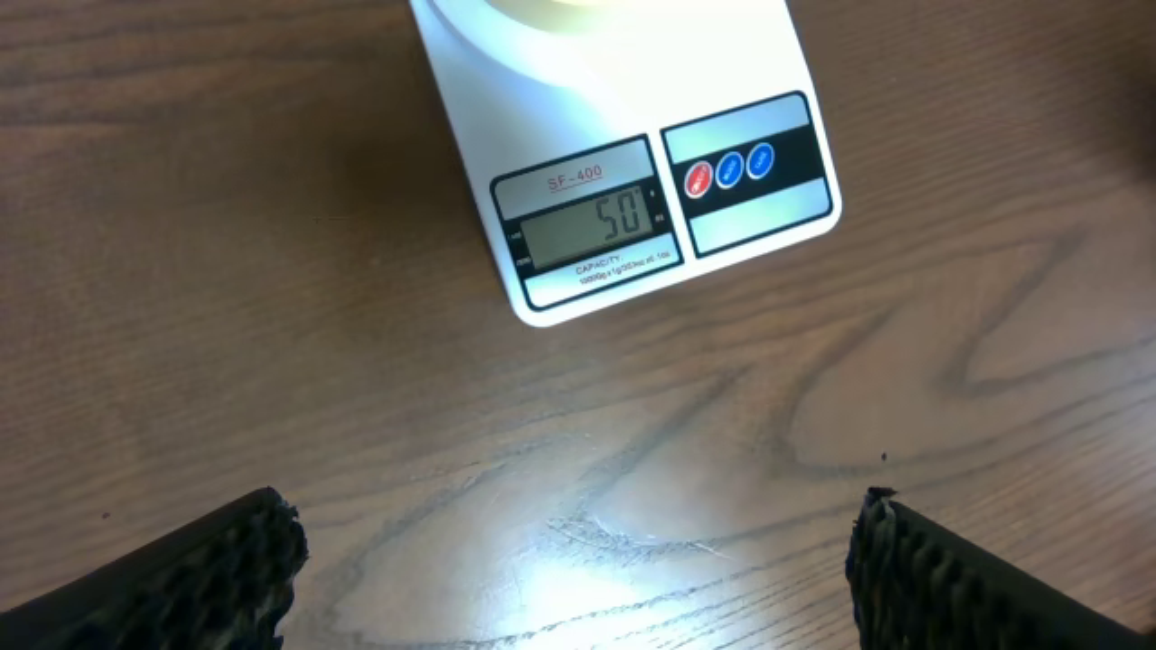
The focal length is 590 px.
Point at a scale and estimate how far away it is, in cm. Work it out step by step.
Location: (633, 105)
Endpoints: (466, 167), (802, 57)
Span in pixels = √((802 - 466)² + (167 - 57)²) = 354 px
True span ≈ 15.1 cm
Depth = focal length · true span / span in pixels = 590 · 15.1 / 354 = 25.2 cm
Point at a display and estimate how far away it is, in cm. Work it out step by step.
Location: (604, 222)
Endpoints: (528, 245), (647, 209)
Span in pixels = √((647 - 528)² + (245 - 209)²) = 124 px
True span ≈ 5.1 cm
Depth = focal length · true span / span in pixels = 590 · 5.1 / 124 = 24.3 cm
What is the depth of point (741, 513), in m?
0.262
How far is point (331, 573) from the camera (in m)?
0.236
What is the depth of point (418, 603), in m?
0.240
